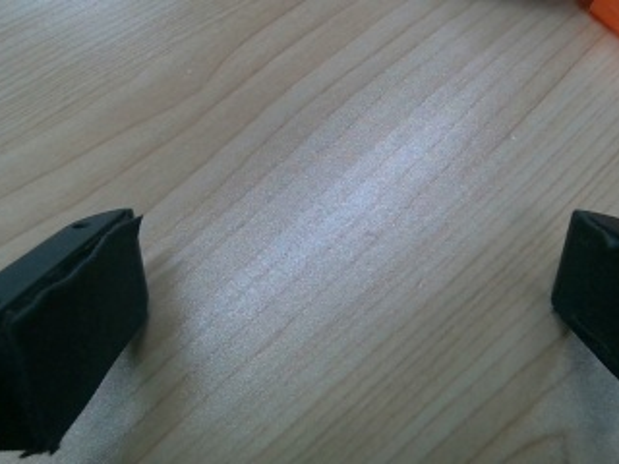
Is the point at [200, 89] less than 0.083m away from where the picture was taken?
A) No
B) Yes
A
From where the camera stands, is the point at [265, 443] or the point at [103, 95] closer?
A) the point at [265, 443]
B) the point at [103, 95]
A
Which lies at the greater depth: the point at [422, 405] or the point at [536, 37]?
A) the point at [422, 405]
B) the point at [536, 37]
B
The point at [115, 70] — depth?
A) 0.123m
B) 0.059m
A
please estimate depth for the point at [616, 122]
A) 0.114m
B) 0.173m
A
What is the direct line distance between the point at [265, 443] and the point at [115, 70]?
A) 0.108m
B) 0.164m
A
